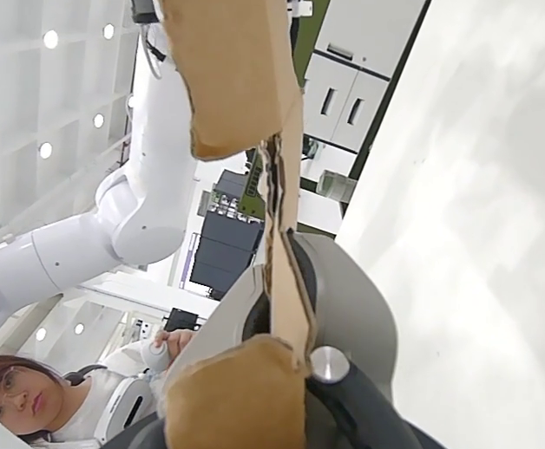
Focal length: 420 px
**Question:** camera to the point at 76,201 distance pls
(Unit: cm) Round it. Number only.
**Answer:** 604

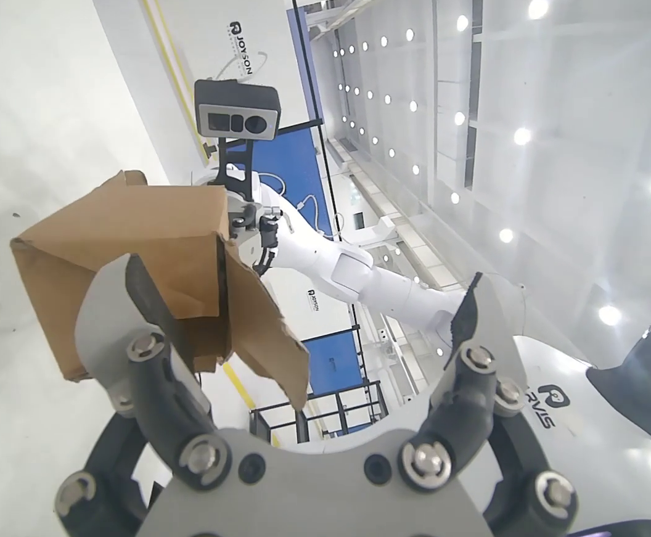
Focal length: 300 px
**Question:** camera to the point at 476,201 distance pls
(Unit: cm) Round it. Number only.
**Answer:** 493

